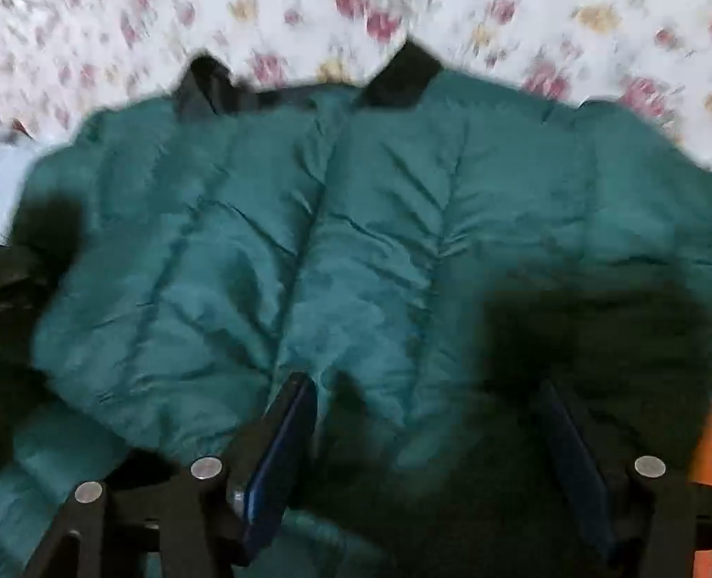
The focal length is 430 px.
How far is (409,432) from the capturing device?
0.123m

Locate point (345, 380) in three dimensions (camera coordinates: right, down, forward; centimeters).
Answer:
(-0.4, 2.8, 13.1)

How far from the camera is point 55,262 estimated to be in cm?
21.0

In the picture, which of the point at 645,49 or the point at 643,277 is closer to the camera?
the point at 643,277

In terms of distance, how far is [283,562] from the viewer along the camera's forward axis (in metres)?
0.130

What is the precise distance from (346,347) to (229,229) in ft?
0.234

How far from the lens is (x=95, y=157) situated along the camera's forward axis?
0.254 meters

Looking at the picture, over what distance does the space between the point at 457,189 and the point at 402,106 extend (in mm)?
90

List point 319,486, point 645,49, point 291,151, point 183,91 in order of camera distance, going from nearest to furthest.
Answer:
point 319,486 → point 291,151 → point 645,49 → point 183,91

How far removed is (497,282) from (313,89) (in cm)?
18.3

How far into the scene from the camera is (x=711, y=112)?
0.184m

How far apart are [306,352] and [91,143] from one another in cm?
27.1

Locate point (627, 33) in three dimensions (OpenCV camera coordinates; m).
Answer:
(0.165, -0.161, 0.196)

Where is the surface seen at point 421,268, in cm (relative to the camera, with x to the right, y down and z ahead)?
(2.1, -0.7, 13.9)

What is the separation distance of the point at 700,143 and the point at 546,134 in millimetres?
148

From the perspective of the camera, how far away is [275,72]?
11.27 inches

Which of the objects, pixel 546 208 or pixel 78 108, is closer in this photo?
pixel 546 208

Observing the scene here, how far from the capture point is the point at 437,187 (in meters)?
0.148

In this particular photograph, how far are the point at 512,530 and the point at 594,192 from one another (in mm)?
114

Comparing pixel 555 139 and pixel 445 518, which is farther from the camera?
pixel 555 139

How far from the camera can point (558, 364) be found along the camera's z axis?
0.116m

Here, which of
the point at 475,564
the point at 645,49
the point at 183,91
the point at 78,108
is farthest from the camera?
the point at 78,108

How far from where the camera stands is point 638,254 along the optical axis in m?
0.118
